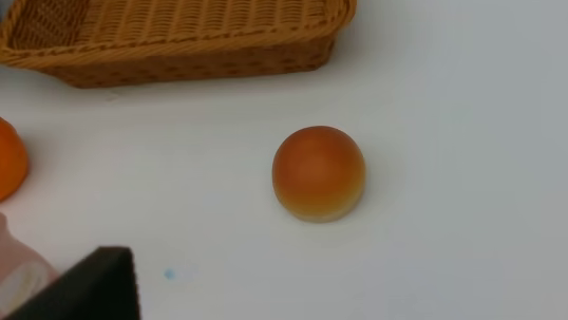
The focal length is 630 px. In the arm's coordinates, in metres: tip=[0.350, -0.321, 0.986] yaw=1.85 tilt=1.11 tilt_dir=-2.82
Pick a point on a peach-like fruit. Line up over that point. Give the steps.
Peach-like fruit: pixel (319, 173)
Where the gripper would land: below the image
Offset right in the image ≈ -0.031 m
Offset up in the image ≈ 0.187 m
Image right, in the arm's axes = (cos(yaw), sin(yaw)) = (cos(1.85), sin(1.85)) = (-0.276, 0.961)
Image up, in the arm's axes = (-sin(yaw), cos(yaw)) = (-0.961, -0.276)
Move = offset right × image right + offset up × image up = -0.031 × (-0.276, 0.961) + 0.187 × (-0.961, -0.276) = (-0.171, -0.081) m
Target = tip + move = (0.350, -0.321) + (-0.171, -0.081) = (0.179, -0.402) m
Length of the move = √((-0.171)² + (-0.081)²) = 0.189 m
Lined up to begin with (within 0.02 m)? 0.189 ≥ 0.02, so no
